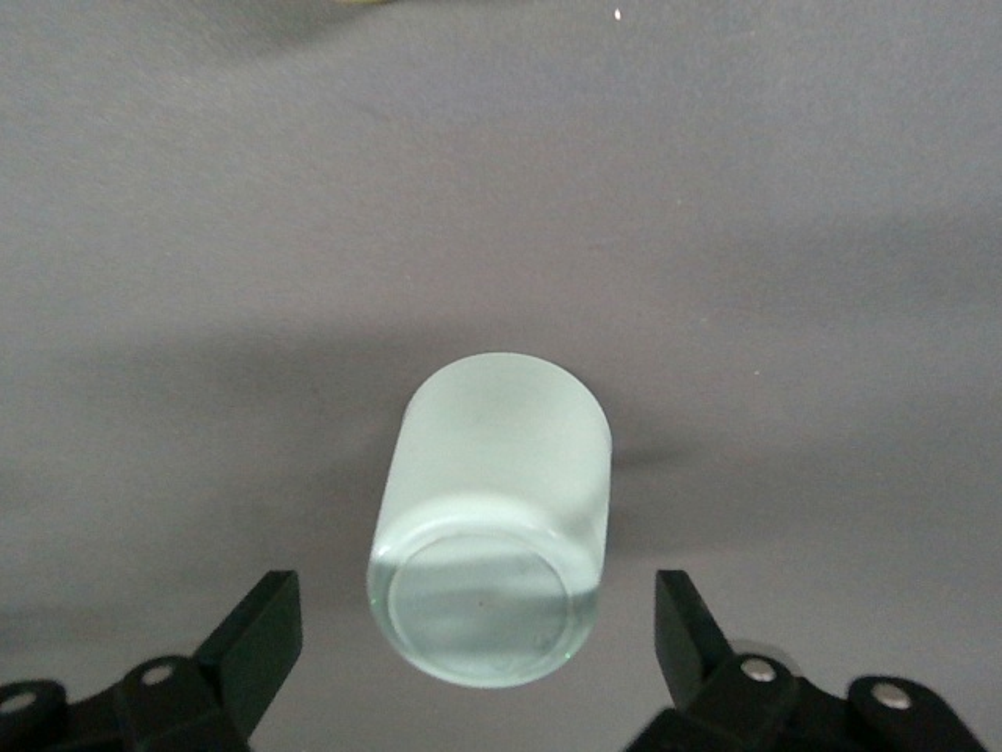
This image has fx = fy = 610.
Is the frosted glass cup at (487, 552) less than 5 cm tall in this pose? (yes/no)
no
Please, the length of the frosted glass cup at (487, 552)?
9.9 cm
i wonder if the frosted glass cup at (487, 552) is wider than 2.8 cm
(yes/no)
yes
